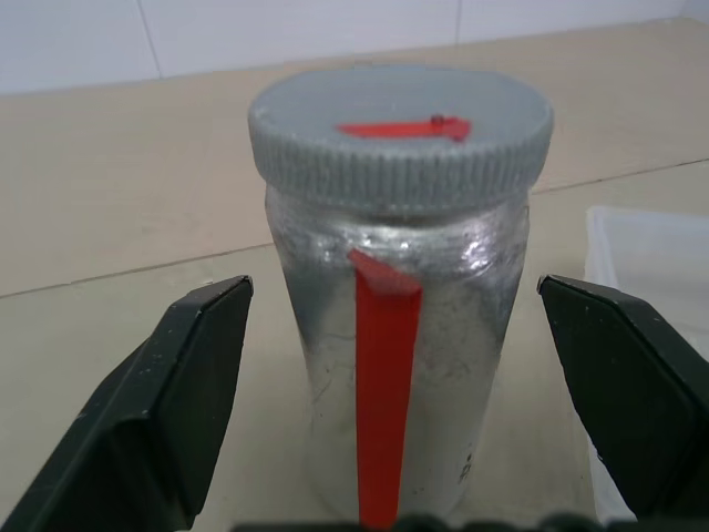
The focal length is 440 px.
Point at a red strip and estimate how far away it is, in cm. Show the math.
Position in the image: (454, 128)
Edge pixels: (341, 124), (471, 129)
Apparent size = √((471 - 341)² + (129 - 124)²) = 130 px
Actual size ≈ 1.9 cm
Distance = focal length × actual size / apparent size = 440 × 1.9 / 130 = 6.4 cm
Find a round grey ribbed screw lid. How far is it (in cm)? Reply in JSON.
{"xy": [311, 161], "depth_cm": 6.1}
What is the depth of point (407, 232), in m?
0.07
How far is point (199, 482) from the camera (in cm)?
6.9
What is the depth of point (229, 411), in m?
0.08
